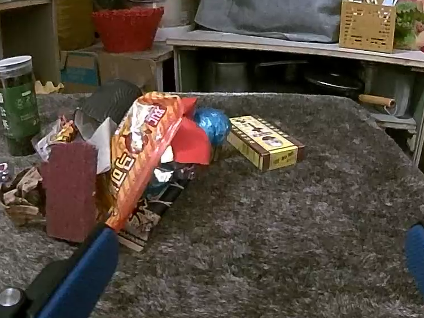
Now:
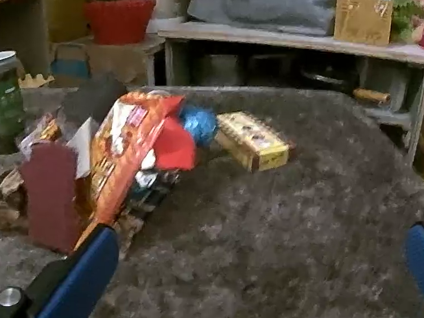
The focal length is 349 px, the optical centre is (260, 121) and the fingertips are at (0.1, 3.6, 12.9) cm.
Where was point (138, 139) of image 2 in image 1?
[157, 136]
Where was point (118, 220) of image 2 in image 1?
[136, 213]
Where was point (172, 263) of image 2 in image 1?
[189, 254]
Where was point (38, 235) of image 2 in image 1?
[56, 230]
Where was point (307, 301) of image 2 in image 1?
[318, 288]
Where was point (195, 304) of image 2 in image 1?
[211, 292]
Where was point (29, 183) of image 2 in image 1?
[47, 181]
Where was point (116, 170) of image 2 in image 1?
[136, 165]
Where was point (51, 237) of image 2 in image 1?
[69, 231]
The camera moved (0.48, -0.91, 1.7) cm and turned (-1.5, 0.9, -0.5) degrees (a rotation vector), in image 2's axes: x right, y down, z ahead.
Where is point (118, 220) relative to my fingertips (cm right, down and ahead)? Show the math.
Match in image 1: (136, 213)
Lens distortion: too large to triangulate
Depth by eye ≈ 25.9 cm
Right of the camera ≈ -11.6 cm
Down from the camera ≈ 8.0 cm
Offset = (right, down, depth) - fingertips = (-11.6, 8.0, 25.9) - (0.1, 3.6, 12.9) = (-11.7, 4.4, 13.0) cm
Between the fingers? no
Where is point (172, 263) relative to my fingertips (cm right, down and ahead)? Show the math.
Match in image 1: (189, 254)
Lens distortion: too large to triangulate
Depth by eye ≈ 24.1 cm
Right of the camera ≈ -6.7 cm
Down from the camera ≈ 10.7 cm
Offset = (right, down, depth) - fingertips = (-6.7, 10.7, 24.1) - (0.1, 3.6, 12.9) = (-6.8, 7.1, 11.2) cm
Between the fingers? no
